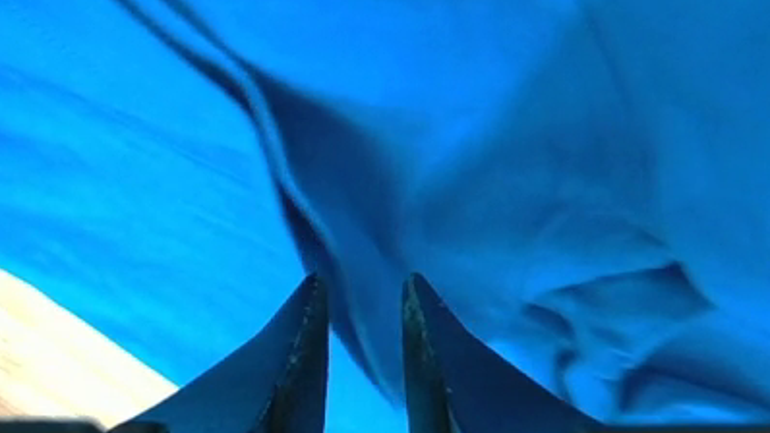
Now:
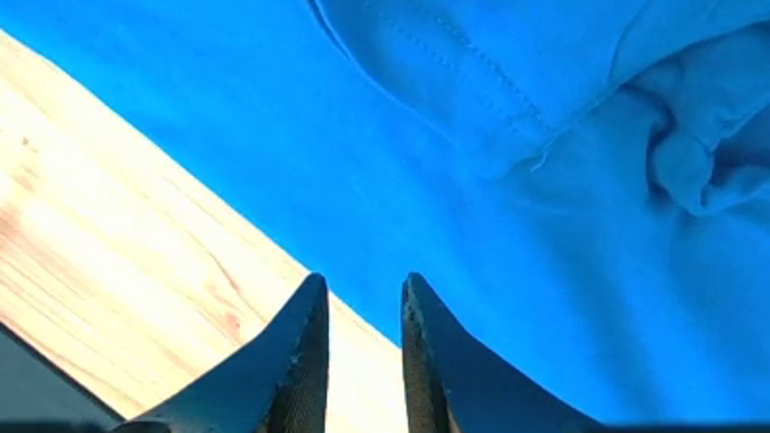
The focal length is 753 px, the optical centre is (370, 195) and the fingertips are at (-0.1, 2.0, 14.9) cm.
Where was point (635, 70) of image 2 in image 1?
[541, 293]
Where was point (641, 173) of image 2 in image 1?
[554, 388]
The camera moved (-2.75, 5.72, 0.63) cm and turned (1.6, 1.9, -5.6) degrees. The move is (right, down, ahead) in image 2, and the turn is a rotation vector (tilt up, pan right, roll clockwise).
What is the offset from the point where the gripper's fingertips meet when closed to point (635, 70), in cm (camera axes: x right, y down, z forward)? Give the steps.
In image 1: (541, 293)
Lens distortion: small
Corrected for the turn = (541, 293) rotated by (-1.6, -1.9, 5.6) degrees = (504, 329)
Parallax in y = 329 - 70 = 259 px
Pixels from centre = 329 - 195 = 134 px
Depth = (focal length × move down - pixels from centre × move ahead) / parallax = (753 × 5.72 - 134 × 0.63) / 259 = (4307.16 - 84.42) / 259 = 4222.74 / 259 = 16.3 cm
Right of the camera = (x - centre x) × depth / focal length = (635 - 370) × 16.3 / 753 = 5.7 cm
Down from the camera = (y - centre y) × depth / focal length = (70 - 195) × 16.3 / 753 = -2.7 cm
Offset = (right, down, depth) - fingertips = (5.7, -2.7, 16.3) - (-0.1, 2.0, 14.9) = (5.8, -4.7, 1.4) cm
Is that point where the fingertips would close? no
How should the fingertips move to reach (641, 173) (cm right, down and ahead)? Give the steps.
In image 1: (554, 388)
Lens distortion: small
Corrected for the turn = (554, 388) rotated by (-1.6, -1.9, 5.6) degrees = (508, 425)
Parallax in y = 425 - 173 = 252 px
Pixels from centre = 425 - 195 = 230 px
Depth = (focal length × move down - pixels from centre × move ahead) / parallax = (753 × 5.72 - 230 × 0.63) / 252 = (4307.16 - 144.9) / 252 = 4162.26 / 252 = 16.5 cm
Right of the camera = (x - centre x) × depth / focal length = (641 - 370) × 16.5 / 753 = 5.9 cm
Down from the camera = (y - centre y) × depth / focal length = (173 - 195) × 16.5 / 753 = -0.5 cm
Offset = (right, down, depth) - fingertips = (5.9, -0.5, 16.5) - (-0.1, 2.0, 14.9) = (6.0, -2.5, 1.6) cm
Is that point where the fingertips would close? no
